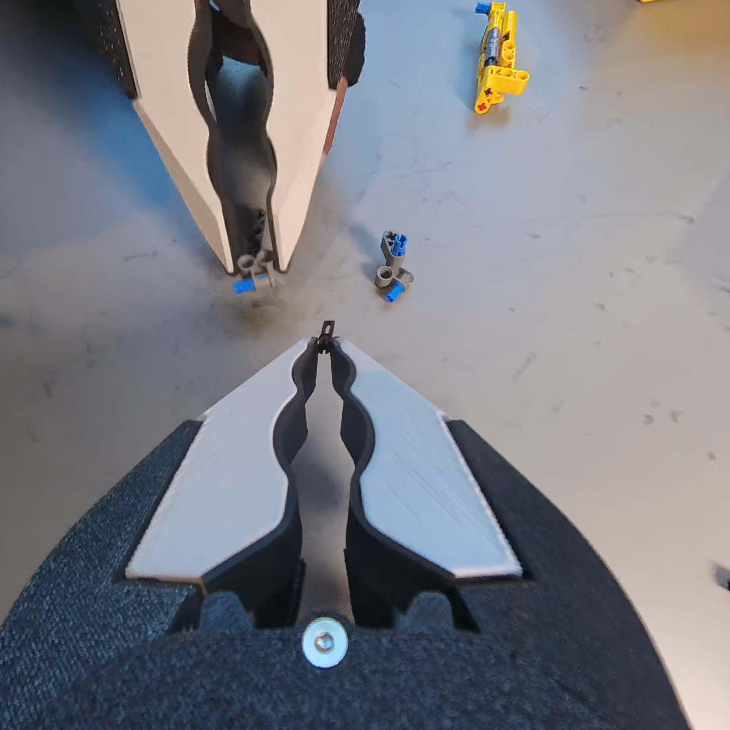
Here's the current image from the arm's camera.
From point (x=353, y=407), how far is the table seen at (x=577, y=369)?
13 cm

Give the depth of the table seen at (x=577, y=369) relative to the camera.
19 cm

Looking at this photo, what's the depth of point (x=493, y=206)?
22 cm

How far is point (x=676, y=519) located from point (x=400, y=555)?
16 cm

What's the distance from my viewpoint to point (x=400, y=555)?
7 cm

